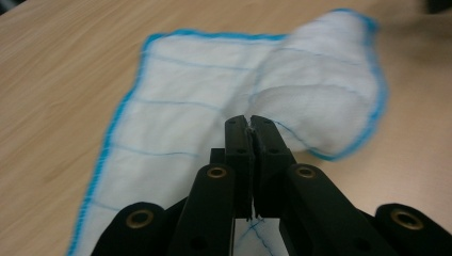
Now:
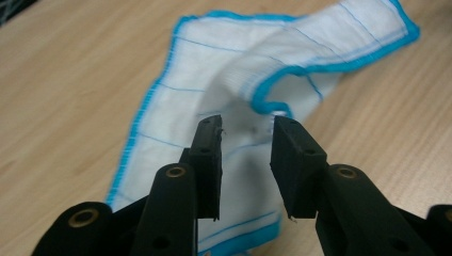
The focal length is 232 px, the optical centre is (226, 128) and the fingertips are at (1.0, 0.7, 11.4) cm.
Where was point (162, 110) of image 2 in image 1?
[134, 121]
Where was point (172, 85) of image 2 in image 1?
[142, 98]
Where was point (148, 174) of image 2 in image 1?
[122, 182]
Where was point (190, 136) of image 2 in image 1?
[161, 144]
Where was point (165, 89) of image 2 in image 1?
[136, 101]
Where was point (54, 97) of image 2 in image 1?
[24, 107]
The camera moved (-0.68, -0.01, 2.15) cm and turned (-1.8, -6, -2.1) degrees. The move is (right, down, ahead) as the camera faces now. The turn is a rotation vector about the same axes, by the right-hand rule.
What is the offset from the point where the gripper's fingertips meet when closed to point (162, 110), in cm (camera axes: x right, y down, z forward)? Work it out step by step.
Same point in image 1: (134, 121)
Lens distortion: small
With the camera's turn undone = (134, 121) rotated by (1.8, 6, 2.1) degrees = (161, 111)
Parallax in x = 161 - 162 = -1 px, too small to triangulate
Depth by eye ≈ 18.6 cm
Right of the camera = (x - centre x) * depth / focal length = (162 - 226) * 18.6 / 232 = -5.1 cm
Down from the camera = (y - centre y) * depth / focal length = (110 - 128) * 18.6 / 232 = -1.4 cm
Offset = (right, down, depth) - fingertips = (-5.1, -1.4, 18.6) - (1.0, 0.7, 11.4) = (-6.1, -2.1, 7.2) cm
Between the fingers? no
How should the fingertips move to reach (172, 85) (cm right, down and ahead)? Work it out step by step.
Same point in image 1: (142, 98)
Lens distortion: small
With the camera's turn undone = (142, 98) rotated by (1.8, 6, 2.1) degrees = (169, 89)
Parallax in y = 89 - 85 = 4 px, too small to triangulate
Depth by eye ≈ 19.5 cm
Right of the camera = (x - centre x) * depth / focal length = (172 - 226) * 19.5 / 232 = -4.5 cm
Down from the camera = (y - centre y) * depth / focal length = (85 - 128) * 19.5 / 232 = -3.6 cm
Offset = (right, down, depth) - fingertips = (-4.5, -3.6, 19.5) - (1.0, 0.7, 11.4) = (-5.5, -4.3, 8.1) cm
Between the fingers? no
